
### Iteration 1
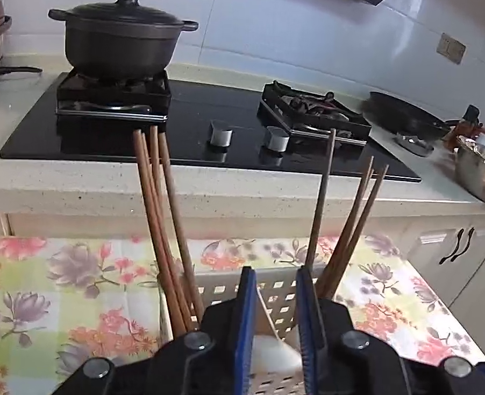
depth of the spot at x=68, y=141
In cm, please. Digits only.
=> 45.4
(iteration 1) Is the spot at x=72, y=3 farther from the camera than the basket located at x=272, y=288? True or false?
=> true
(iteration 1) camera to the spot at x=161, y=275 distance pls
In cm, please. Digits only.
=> 21.3

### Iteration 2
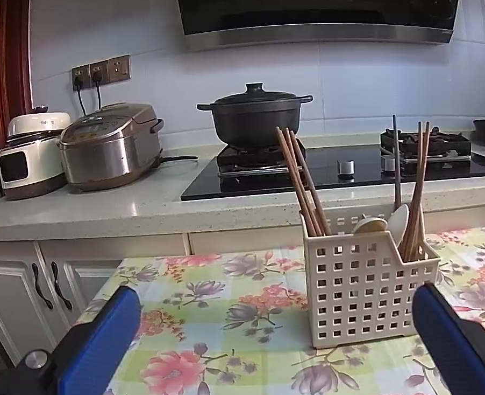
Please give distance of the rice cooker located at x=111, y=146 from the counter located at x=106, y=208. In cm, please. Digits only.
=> 20.0
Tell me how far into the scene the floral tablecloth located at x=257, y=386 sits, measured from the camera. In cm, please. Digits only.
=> 31.3
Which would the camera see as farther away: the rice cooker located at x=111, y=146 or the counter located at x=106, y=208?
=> rice cooker
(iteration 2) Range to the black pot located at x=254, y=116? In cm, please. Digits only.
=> 76.3

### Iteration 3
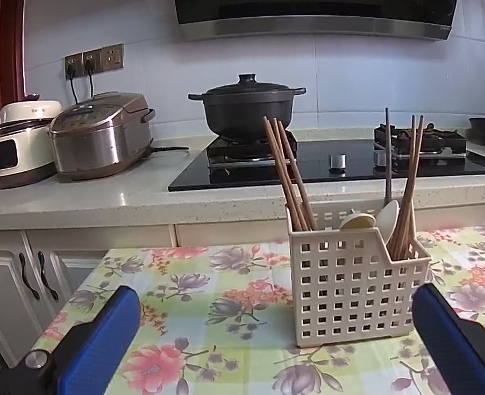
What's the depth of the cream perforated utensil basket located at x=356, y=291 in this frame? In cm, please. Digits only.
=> 31.7
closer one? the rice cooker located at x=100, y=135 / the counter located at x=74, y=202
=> counter
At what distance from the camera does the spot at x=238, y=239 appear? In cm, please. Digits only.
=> 61.4
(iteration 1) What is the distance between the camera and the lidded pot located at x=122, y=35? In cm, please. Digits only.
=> 47.9
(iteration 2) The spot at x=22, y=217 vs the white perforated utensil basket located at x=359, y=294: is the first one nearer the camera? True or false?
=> false
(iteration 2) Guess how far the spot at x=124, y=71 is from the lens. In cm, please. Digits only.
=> 110.6
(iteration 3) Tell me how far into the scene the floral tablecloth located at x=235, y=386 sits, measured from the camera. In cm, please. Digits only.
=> 30.3
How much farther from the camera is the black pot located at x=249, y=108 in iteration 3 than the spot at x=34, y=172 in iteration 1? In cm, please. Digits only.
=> 37.2
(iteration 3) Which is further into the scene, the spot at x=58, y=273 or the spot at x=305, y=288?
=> spot at x=58, y=273
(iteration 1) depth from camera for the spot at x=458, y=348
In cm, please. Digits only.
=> 39.4
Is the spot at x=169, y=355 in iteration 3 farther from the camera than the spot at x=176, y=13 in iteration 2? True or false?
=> false
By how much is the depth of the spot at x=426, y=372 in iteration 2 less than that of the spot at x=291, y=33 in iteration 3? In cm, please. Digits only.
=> 73.8
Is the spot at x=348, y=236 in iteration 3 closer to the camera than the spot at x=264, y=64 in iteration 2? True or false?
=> true
